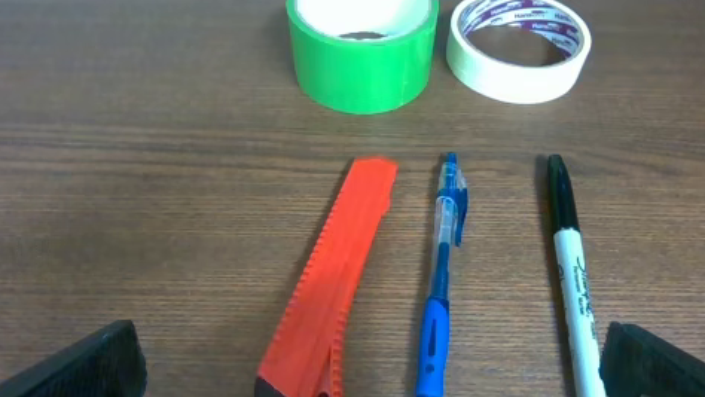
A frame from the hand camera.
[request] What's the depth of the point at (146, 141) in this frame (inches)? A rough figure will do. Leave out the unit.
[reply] 11
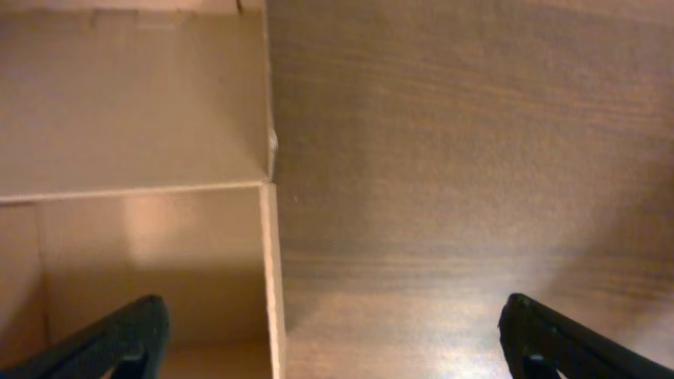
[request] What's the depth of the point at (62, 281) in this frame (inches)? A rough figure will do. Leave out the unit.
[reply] 11
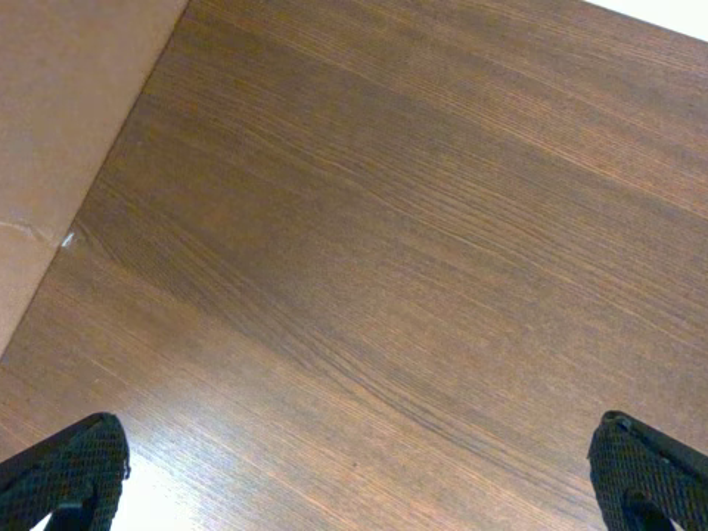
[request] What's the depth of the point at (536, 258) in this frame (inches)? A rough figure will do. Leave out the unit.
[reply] 17
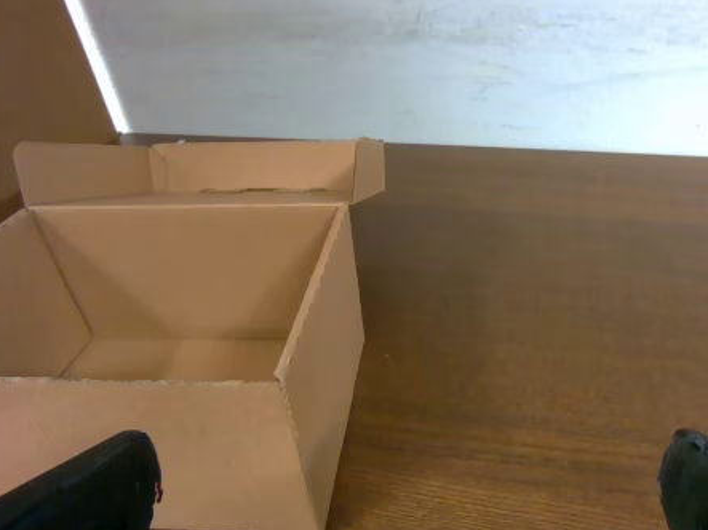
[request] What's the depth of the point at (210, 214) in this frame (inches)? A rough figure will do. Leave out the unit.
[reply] 12
